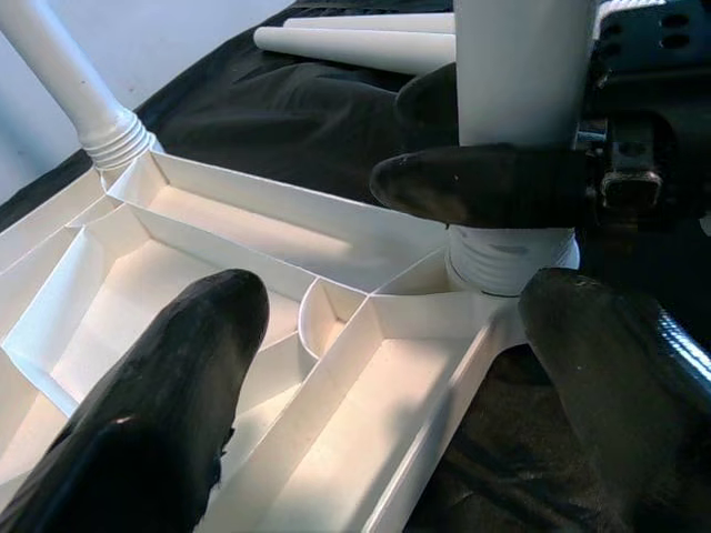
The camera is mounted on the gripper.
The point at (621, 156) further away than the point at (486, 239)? no
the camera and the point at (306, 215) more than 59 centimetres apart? no
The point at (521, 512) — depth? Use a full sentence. The z-distance from the camera to the point at (521, 512) is 14.3 centimetres.
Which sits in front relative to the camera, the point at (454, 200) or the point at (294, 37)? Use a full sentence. For the point at (454, 200) versus the point at (294, 37), closer to the camera is the point at (454, 200).
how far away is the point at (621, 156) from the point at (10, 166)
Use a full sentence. Going straight from the point at (10, 166) to the point at (621, 156) covers 51.5 centimetres.
